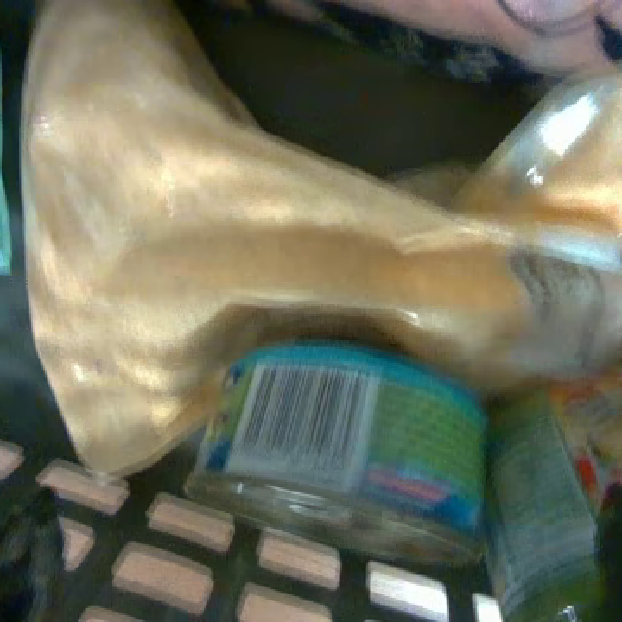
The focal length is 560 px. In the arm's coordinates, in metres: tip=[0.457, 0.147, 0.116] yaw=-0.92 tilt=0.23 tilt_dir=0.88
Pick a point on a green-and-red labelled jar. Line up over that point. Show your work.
Green-and-red labelled jar: pixel (600, 476)
Going straight down, the gripper lands at: (342, 439)
Gap right in the image ≈ 0.058 m
Gap up in the image ≈ -0.009 m
Image right, in the arm's axes = (cos(yaw), sin(yaw)) = (cos(-0.92), sin(-0.92)) = (0.606, -0.796)
Image up, in the arm's axes = (-sin(yaw), cos(yaw)) = (0.796, 0.606)
Move = gap right × image right + gap up × image up = 0.058 × (0.606, -0.796) + (-0.009) × (0.796, 0.606) = (0.028, -0.052) m
New position = tip + move = (0.457, 0.147) + (0.028, -0.052) = (0.485, 0.095) m
Length of the move = √(0.028² + (-0.052)²) = 0.059 m
Already lined up (within 0.02 m)? 0.059 ≥ 0.02, so no
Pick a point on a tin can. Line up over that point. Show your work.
Tin can: pixel (341, 444)
Going straight down, the gripper lands at: (342, 439)
Gap right in the image ≈ -0.001 m
Gap up in the image ≈ -0.002 m
Image right, in the arm's axes = (cos(yaw), sin(yaw)) = (cos(-0.92), sin(-0.92)) = (0.606, -0.796)
Image up, in the arm's axes = (-sin(yaw), cos(yaw)) = (0.796, 0.606)
Move = gap right × image right + gap up × image up = -0.001 × (0.606, -0.796) + (-0.002) × (0.796, 0.606) = (-0.002, 0.000) m
New position = tip + move = (0.457, 0.147) + (-0.002, 0.000) = (0.455, 0.147) m
Length of the move = √((-0.002)² + 0.000²) = 0.002 m
Already lined up (within 0.02 m)? 0.002 < 0.02, so yes
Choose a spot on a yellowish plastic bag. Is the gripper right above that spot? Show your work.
Yellowish plastic bag: pixel (220, 260)
Going straight down, the gripper lands at: (342, 439)
Gap right in the image ≈ -0.032 m
Gap up in the image ≈ 0.037 m
Image right, in the arm's axes = (cos(yaw), sin(yaw)) = (cos(-0.92), sin(-0.92)) = (0.606, -0.796)
Image up, in the arm's axes = (-sin(yaw), cos(yaw)) = (0.796, 0.606)
Move = gap right × image right + gap up × image up = -0.032 × (0.606, -0.796) + 0.037 × (0.796, 0.606) = (0.010, 0.048) m
New position = tip + move = (0.457, 0.147) + (0.010, 0.048) = (0.467, 0.195) m
Length of the move = √(0.010² + 0.048²) = 0.049 m
Lined up (within 0.02 m)? 0.049 ≥ 0.02, so no
